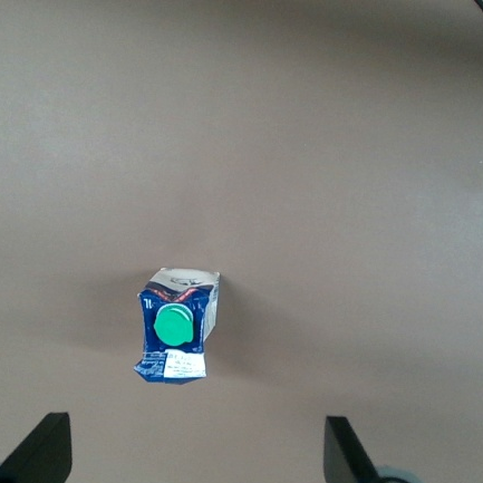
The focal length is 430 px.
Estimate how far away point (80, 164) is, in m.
0.537
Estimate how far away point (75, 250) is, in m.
0.548
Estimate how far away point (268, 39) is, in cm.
51.9
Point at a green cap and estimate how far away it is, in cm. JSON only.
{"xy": [174, 318], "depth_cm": 33.6}
